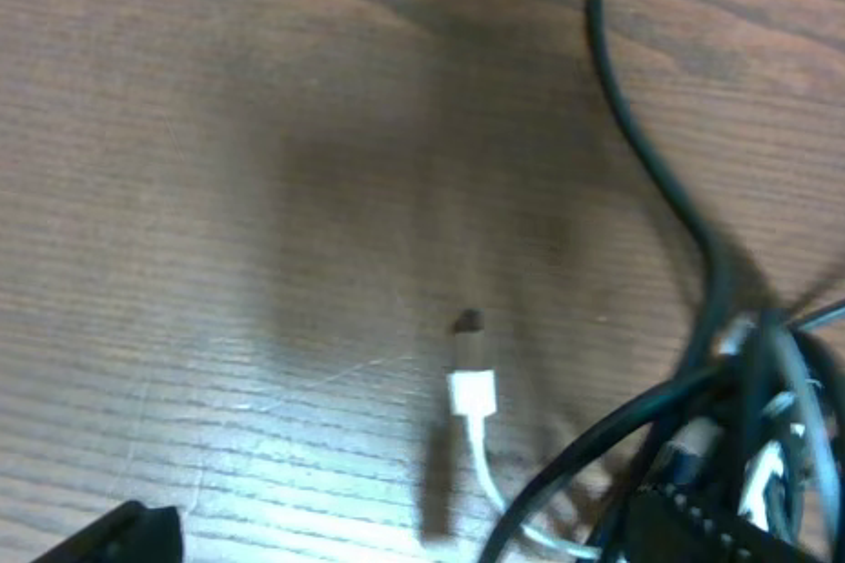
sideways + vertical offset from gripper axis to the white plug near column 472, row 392 You'd move 2.3 centimetres to the right and 3.4 centimetres down.
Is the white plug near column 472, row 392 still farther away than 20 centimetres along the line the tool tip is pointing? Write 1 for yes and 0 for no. 0
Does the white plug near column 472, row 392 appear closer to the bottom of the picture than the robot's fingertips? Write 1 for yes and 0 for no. 0.
